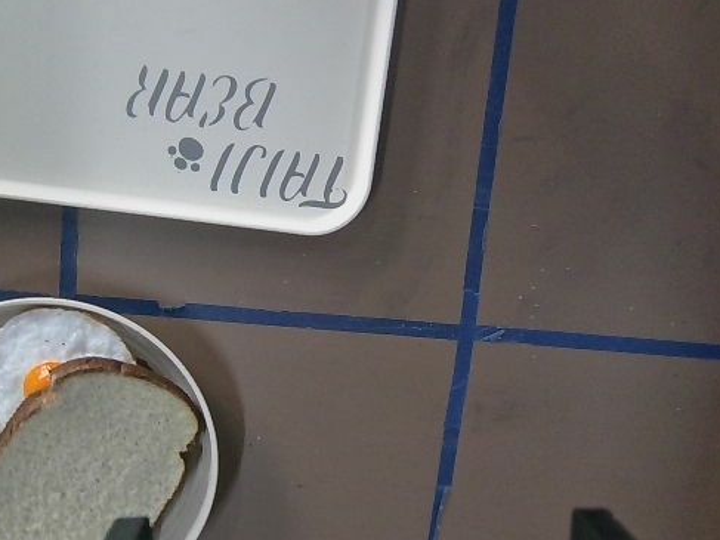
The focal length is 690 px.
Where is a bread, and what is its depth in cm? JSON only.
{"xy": [90, 449], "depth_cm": 39.5}
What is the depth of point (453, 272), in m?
0.418
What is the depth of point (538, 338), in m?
0.426
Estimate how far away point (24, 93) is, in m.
0.393
